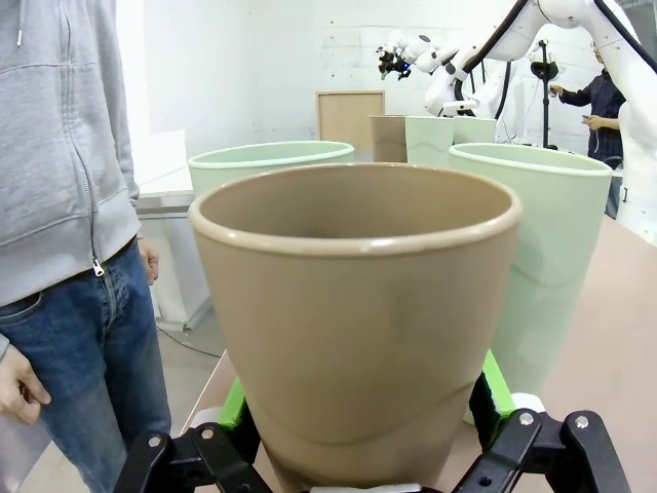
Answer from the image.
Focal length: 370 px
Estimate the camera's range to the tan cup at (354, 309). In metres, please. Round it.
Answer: about 0.06 metres
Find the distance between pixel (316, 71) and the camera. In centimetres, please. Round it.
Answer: about 323 centimetres
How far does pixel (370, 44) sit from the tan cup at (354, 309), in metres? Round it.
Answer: about 3.64 metres
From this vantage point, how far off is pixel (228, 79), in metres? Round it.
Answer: about 2.52 metres
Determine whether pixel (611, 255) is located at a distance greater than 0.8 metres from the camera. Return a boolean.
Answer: false
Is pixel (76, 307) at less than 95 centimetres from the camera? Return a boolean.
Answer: true
